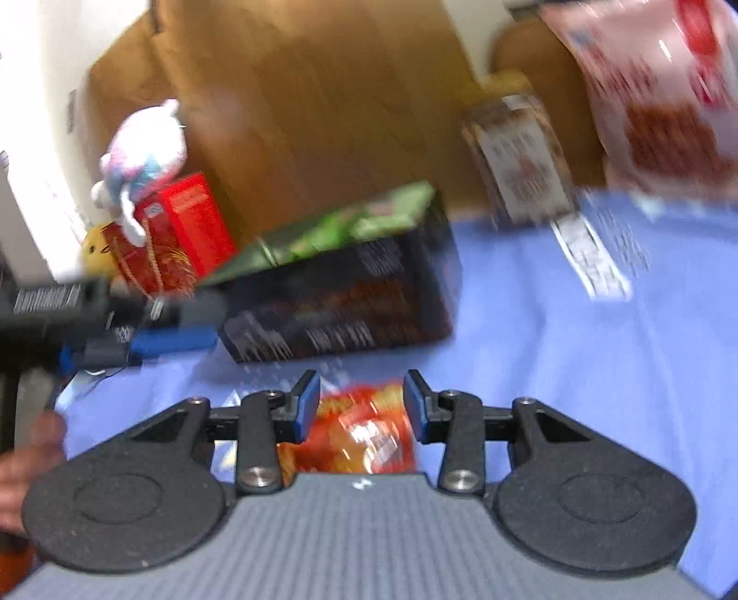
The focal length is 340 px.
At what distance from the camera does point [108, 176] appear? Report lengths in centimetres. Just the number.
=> 37.1
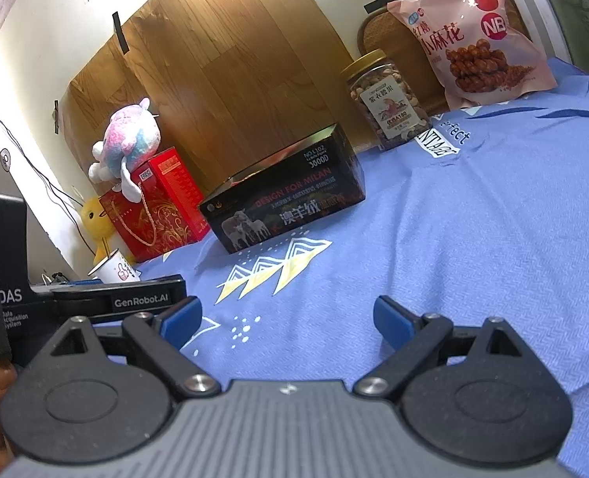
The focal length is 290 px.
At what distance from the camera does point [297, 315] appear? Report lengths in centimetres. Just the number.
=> 22.7
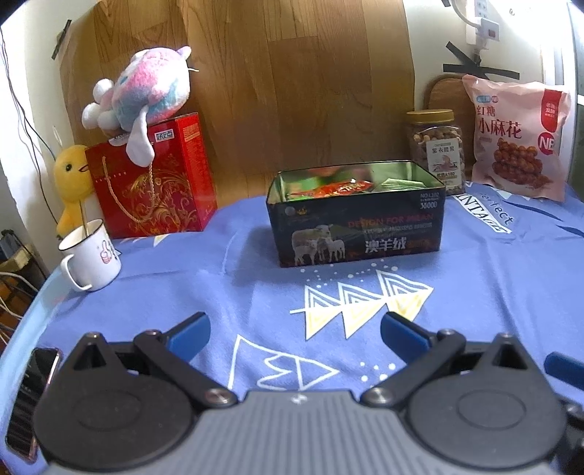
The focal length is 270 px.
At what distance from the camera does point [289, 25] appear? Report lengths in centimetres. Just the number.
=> 35.4
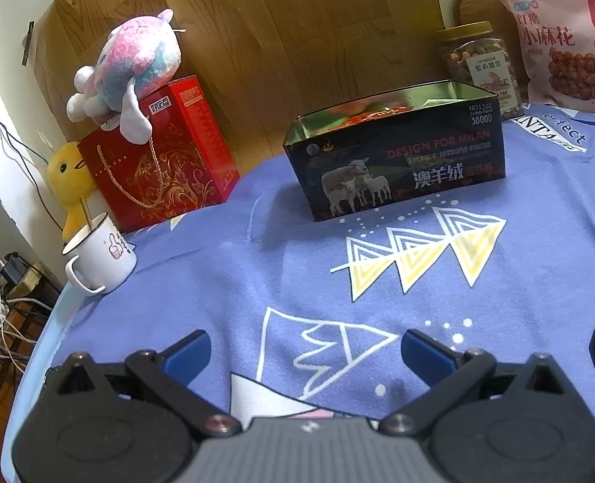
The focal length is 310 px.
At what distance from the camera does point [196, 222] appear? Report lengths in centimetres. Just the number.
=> 39.6
